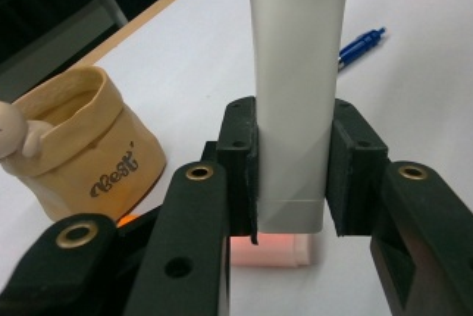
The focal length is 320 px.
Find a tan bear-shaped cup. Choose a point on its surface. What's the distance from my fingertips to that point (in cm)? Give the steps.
Where the fingertips would meet: pixel (292, 145), depth ≈ 11.2 cm
Tan bear-shaped cup: pixel (68, 140), depth ≈ 17.1 cm
Forward = object depth - fingertip depth = 17.1 - 11.2 = 5.9 cm
Right of the fingertips ≈ -11.6 cm
Down from the fingertips ≈ -0.2 cm
Straight-line distance = √(forward² + right² + down²) = √(5.9² + (-11.6)² + (-0.2)²) = 13.0 cm
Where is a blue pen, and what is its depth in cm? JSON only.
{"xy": [366, 40], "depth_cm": 25.8}
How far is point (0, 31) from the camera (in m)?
1.559
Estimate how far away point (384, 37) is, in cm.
27.2
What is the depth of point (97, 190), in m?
0.192
